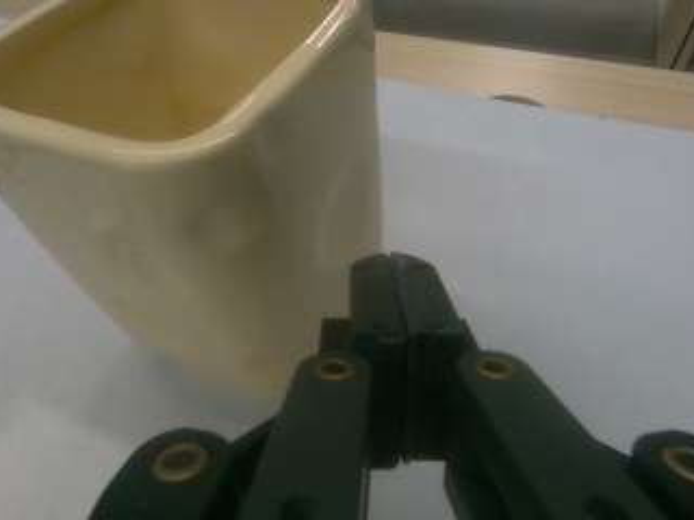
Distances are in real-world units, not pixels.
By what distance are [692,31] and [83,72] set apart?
167.6 centimetres

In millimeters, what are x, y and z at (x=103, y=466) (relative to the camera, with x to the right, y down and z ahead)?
(-83, 70, 159)

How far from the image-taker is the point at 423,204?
224 mm

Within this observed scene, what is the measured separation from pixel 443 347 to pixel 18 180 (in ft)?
0.272

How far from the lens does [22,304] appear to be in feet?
0.675

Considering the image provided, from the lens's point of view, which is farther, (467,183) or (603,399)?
(467,183)

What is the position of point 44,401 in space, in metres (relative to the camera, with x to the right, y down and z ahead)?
(-0.114, 0.053, 0.176)

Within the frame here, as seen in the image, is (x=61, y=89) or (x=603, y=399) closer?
(x=61, y=89)

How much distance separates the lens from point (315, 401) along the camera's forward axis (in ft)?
0.210

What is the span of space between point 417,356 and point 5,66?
12.2 cm

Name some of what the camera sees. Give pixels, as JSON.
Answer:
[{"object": "cream square cup", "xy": [170, 185]}]

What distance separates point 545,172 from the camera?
0.232 meters

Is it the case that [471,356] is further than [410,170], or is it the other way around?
[410,170]

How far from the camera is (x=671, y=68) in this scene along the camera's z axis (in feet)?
4.611

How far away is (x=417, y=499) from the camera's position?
5.70 inches

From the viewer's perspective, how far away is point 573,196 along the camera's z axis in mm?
220

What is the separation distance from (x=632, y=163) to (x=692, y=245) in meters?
0.054

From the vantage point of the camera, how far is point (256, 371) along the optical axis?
134 millimetres
